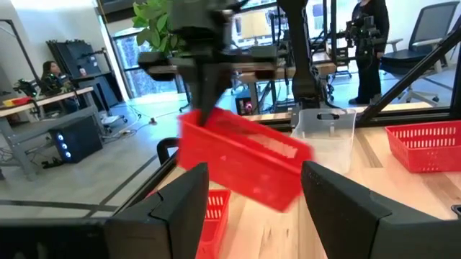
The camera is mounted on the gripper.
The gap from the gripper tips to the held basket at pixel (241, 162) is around 4.7 in.
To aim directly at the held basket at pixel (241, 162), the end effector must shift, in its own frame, down.
